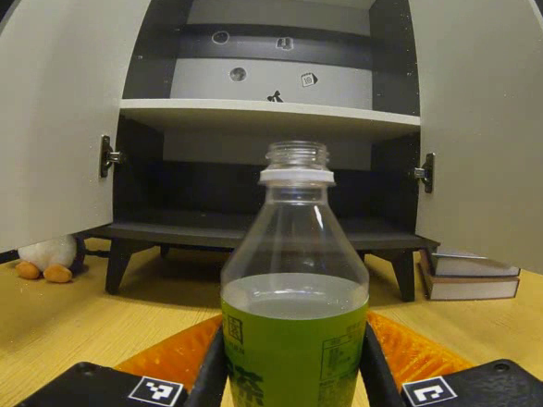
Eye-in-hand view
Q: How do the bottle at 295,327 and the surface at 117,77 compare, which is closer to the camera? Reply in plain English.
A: The nearer one is the bottle at 295,327.
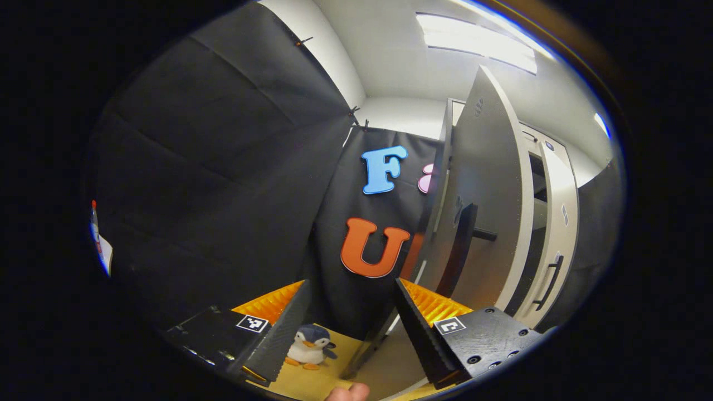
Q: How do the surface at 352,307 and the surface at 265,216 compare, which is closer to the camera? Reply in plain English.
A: The nearer one is the surface at 265,216.
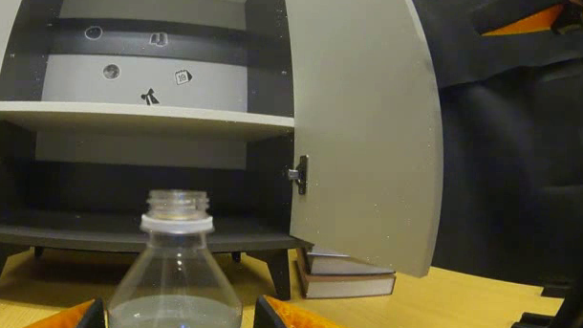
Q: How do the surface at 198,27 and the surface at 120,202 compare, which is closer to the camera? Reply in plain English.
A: The nearer one is the surface at 120,202.
